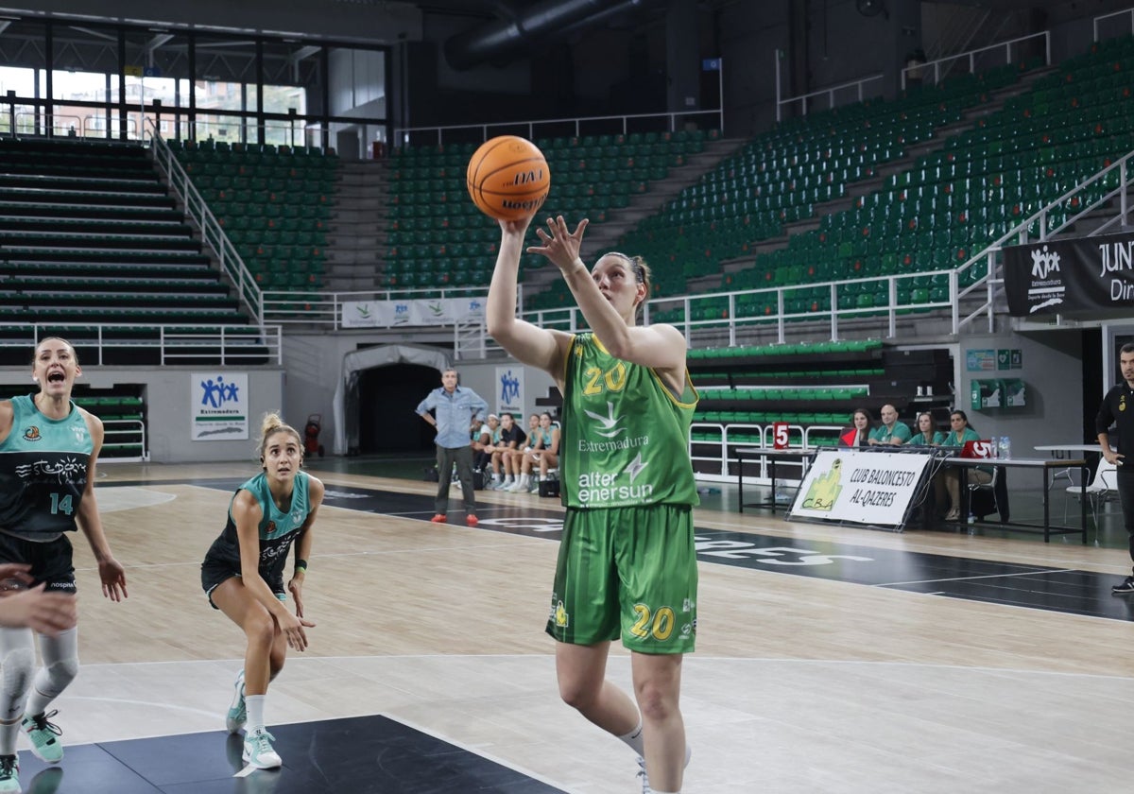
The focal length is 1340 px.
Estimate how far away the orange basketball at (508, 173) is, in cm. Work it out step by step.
Edge pixels: (508, 135), (508, 221)
Actual size ~ 26.0 cm
Apparent size = 221 - 135 = 86 px
Depth = focal length * actual size / apparent size = 1340 * 26.0 / 86 = 405.1 cm
